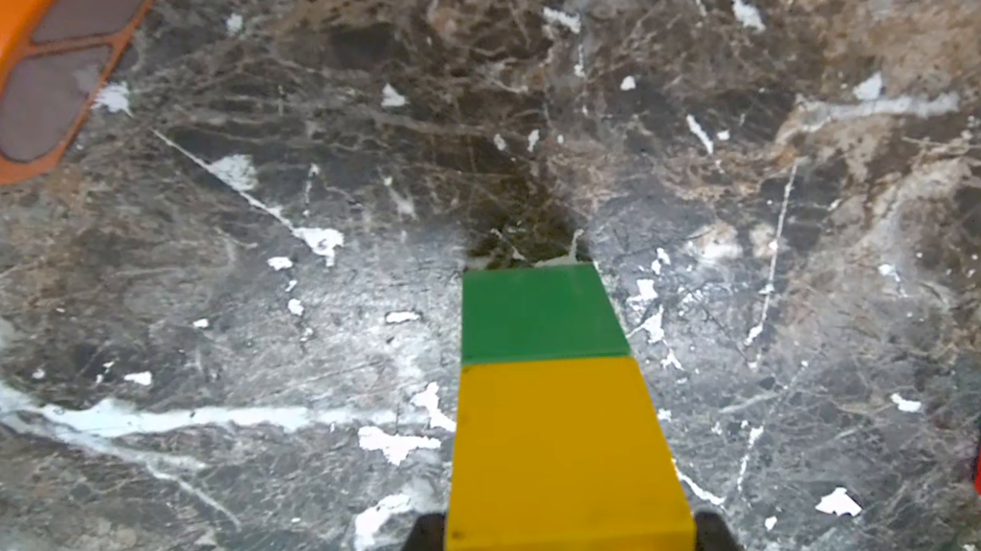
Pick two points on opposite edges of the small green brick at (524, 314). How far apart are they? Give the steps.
Real size ≈ 3.1 cm
Edge pixels: (462, 319), (613, 308)
Size in the image = √((613 − 462)² + (319 − 308)²) = 151 px
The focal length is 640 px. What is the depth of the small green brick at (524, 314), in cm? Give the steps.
Distance = focal length × real size ÷ size in the image = 640 × 3.1 ÷ 151 = 13.1 cm
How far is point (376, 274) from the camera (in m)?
0.148
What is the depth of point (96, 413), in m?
0.148
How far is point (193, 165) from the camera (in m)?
0.136
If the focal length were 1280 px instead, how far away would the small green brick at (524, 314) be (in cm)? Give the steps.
Distance = focal length × real size ÷ size in the image = 1280 × 3.1 ÷ 151 = 26.3 cm
